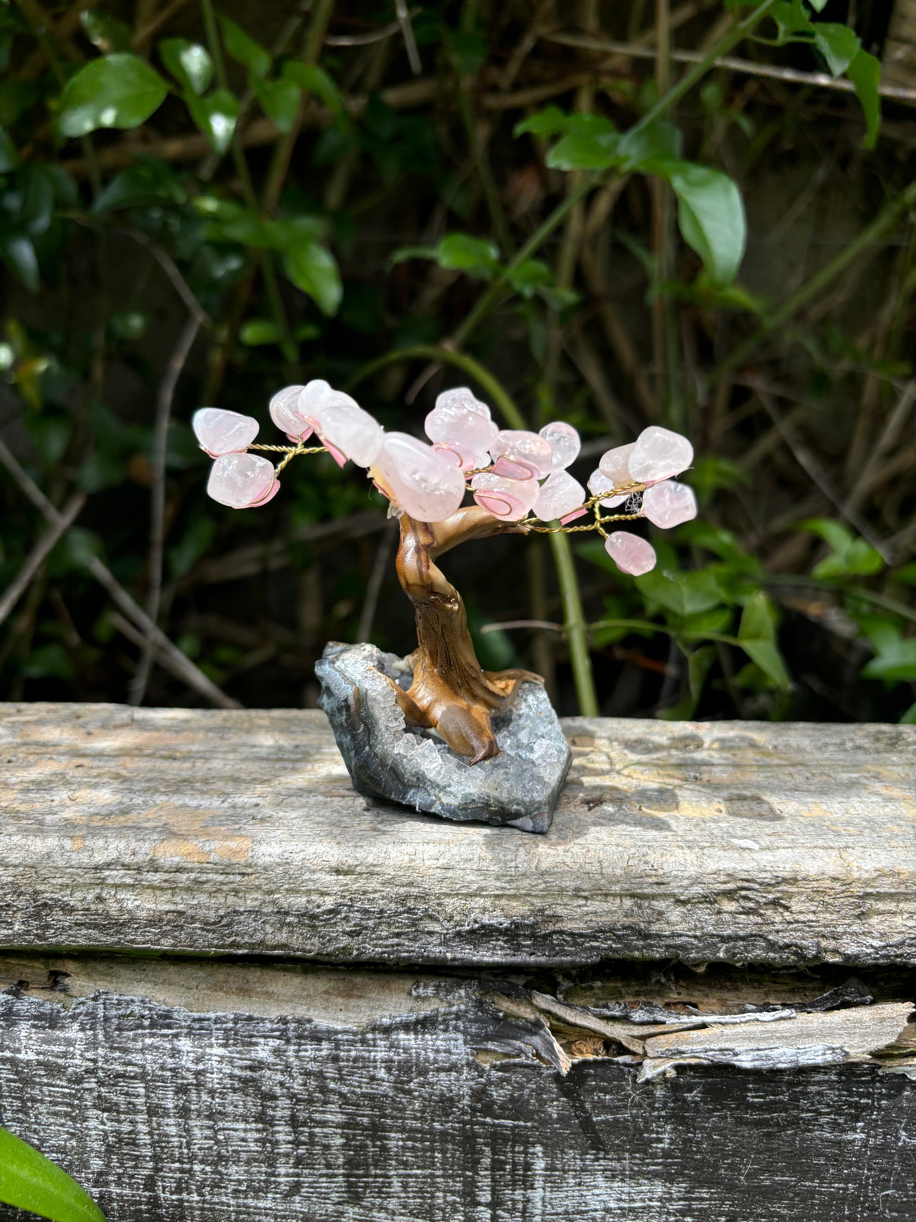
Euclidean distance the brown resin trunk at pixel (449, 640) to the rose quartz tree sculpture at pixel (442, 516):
37 millimeters.
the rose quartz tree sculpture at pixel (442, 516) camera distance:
230 millimeters.
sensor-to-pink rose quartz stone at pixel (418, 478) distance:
225 millimeters.
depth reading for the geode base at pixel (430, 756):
257 millimeters.
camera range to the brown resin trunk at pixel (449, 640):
259 millimeters.
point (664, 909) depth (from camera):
237 millimeters.
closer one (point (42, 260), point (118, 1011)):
Point (118, 1011).
